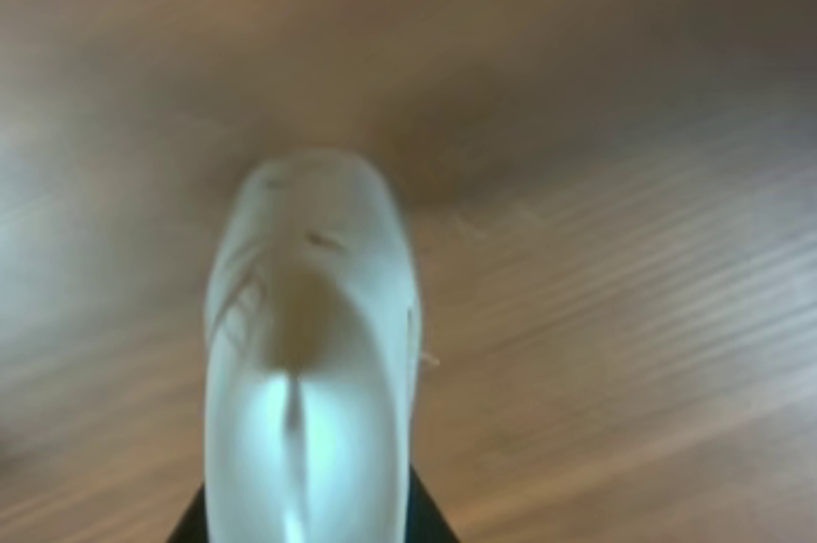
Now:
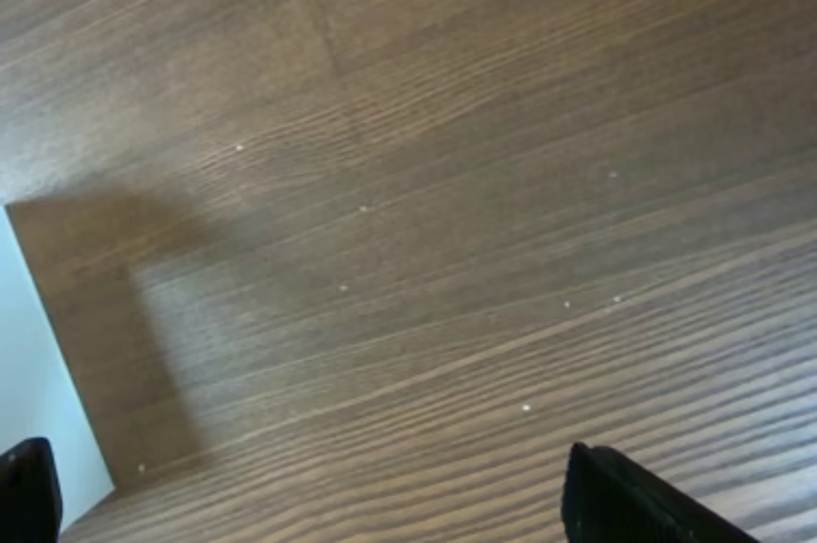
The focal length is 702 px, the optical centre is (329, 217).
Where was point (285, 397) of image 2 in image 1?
[141, 370]
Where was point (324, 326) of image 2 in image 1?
[180, 282]
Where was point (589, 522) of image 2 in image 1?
on the gripper
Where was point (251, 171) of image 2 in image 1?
[65, 89]
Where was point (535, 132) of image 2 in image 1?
[431, 19]
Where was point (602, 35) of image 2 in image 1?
out of view
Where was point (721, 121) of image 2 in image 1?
out of view
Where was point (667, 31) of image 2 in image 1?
out of view
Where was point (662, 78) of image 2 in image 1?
out of view
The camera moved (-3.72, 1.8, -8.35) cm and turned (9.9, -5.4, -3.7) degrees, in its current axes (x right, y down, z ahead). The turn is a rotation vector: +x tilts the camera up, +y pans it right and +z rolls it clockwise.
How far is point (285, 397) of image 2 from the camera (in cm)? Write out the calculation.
Match in image 1: (141, 370)
Lens distortion: small
Corrected for the turn = (141, 370) rotated by (-9.9, 5.4, 3.7) degrees = (189, 487)
Shift in x = 189 - 285 = -96 px
Pixels from centre = 189 - 329 = -140 px
Depth = (focal length * move right - pixels from centre * move ahead) / shift = (702 * (-3.72) - (-140) * (-8.35)) / (-96) = (-2611.44 - 1169) / (-96) = -3780.44 / (-96) = 39.4 cm
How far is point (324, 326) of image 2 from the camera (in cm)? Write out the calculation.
Match in image 1: (180, 282)
Lens distortion: small
Corrected for the turn = (180, 282) rotated by (-9.9, 5.4, 3.7) degrees = (237, 398)
Shift in x = 237 - 324 = -87 px
Pixels from centre = 237 - 329 = -92 px
Depth = (focal length * move right - pixels from centre * move ahead) / shift = (702 * (-3.72) - (-92) * (-8.35)) / (-87) = (-2611.44 - 768.2) / (-87) = -3379.64 / (-87) = 38.8 cm
